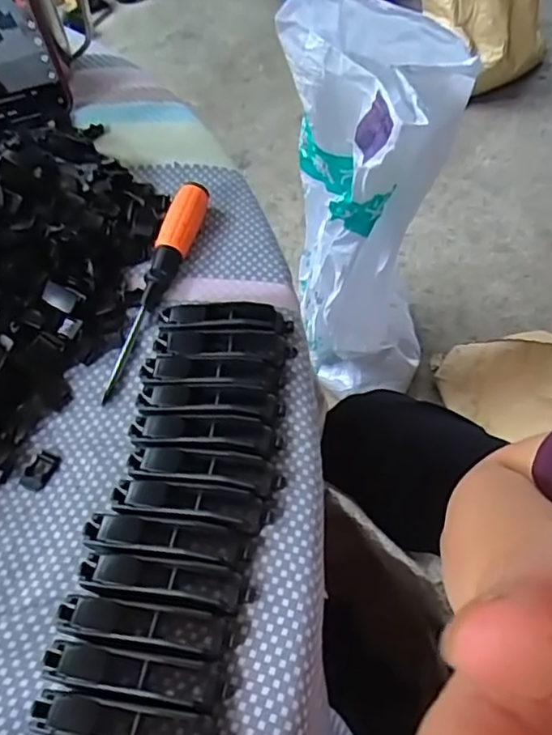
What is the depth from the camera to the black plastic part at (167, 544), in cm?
28.5
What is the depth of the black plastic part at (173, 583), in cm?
27.3
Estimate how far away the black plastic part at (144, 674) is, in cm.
25.3
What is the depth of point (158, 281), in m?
0.36
